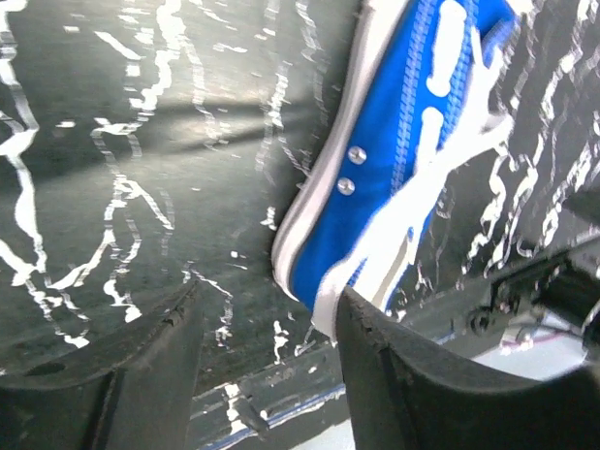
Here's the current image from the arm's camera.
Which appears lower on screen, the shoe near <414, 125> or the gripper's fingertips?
the gripper's fingertips

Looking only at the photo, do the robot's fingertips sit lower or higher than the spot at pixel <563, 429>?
higher

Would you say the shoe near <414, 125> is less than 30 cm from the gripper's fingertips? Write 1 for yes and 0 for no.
1

